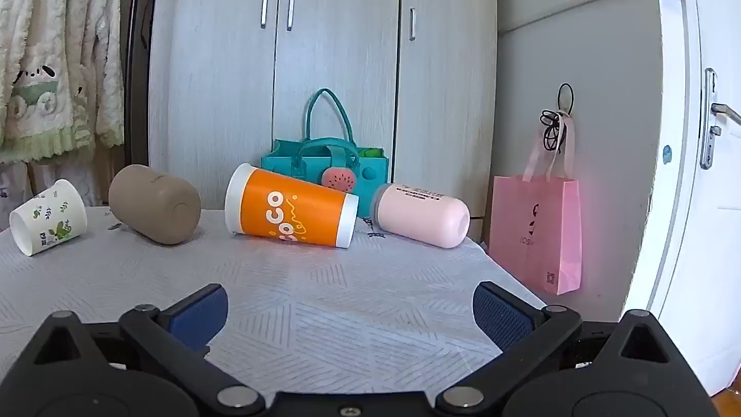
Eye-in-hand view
(1) In the camera's view, should the gripper head right or left to get from the orange cup at (268, 204) to the white paper cup at (52, 218)? Return JSON.
Solution: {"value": "left"}
(2) In a swap of the white paper cup at (52, 218) and the orange cup at (268, 204), is the white paper cup at (52, 218)'s trip across the image toward the right or left? Return JSON.
Solution: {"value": "right"}
